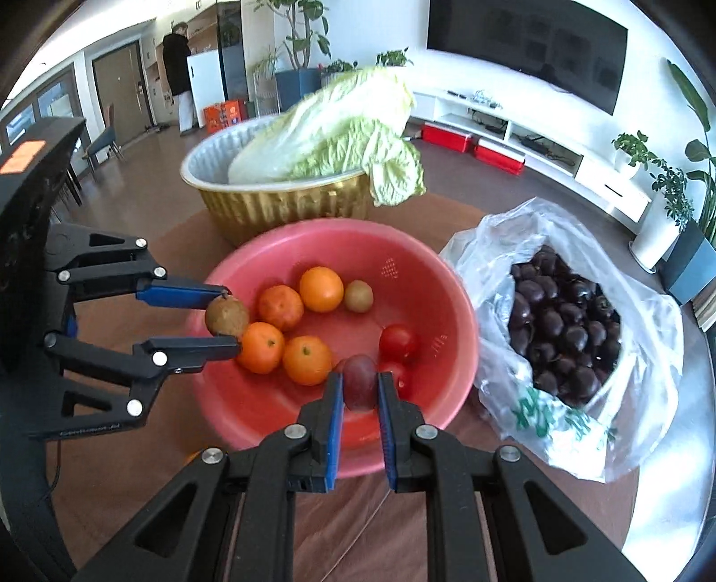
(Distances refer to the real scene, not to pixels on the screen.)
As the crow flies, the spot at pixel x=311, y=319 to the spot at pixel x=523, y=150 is 183.1 cm.
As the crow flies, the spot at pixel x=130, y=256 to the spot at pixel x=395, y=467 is 17.5 cm.
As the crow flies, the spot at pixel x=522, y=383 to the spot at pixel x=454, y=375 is 4.3 cm.
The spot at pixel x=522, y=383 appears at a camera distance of 13.7 cm.
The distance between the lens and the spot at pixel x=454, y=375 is 14.7 cm.
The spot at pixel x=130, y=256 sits 12.1 cm from the camera.
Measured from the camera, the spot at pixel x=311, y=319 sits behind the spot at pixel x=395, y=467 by 16.2 cm.
